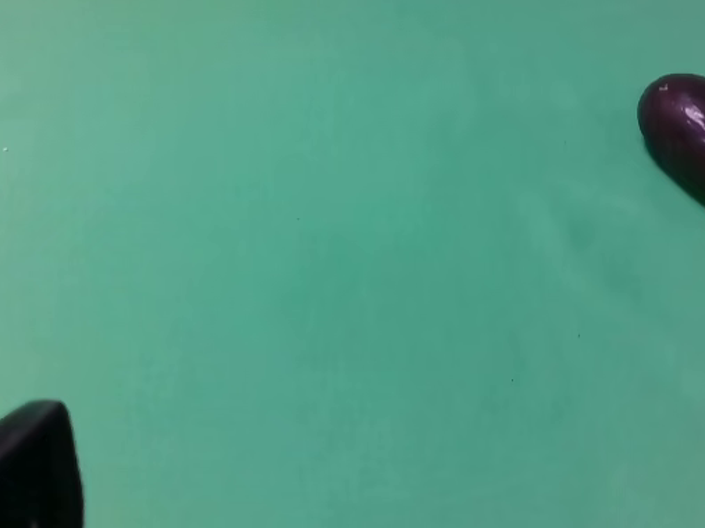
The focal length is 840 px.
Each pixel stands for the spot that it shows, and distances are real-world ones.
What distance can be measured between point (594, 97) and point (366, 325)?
0.180m

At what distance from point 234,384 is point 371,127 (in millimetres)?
156

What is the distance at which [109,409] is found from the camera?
1.220 ft

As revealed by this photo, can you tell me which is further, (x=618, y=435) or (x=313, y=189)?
(x=313, y=189)

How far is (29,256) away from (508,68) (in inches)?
10.44

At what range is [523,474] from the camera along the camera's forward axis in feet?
1.144

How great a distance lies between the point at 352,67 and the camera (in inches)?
18.34

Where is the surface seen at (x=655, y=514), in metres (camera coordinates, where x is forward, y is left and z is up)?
(0.338, -0.120, -0.099)

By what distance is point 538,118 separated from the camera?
441mm

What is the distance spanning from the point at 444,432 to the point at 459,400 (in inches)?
0.62

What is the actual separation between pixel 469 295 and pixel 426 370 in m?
0.043

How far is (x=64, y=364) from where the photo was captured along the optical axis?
383 millimetres

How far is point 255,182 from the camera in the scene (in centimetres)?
42.9

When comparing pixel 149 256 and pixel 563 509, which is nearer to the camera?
pixel 563 509

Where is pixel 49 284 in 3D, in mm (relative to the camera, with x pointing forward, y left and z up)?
(405, 142, -9)

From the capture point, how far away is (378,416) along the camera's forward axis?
364 millimetres

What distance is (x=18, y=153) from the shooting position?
445 mm

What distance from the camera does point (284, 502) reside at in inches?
13.70

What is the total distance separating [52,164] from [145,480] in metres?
0.178

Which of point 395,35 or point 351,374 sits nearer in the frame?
point 351,374

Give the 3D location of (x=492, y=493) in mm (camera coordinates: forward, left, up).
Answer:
(345, -57, -93)
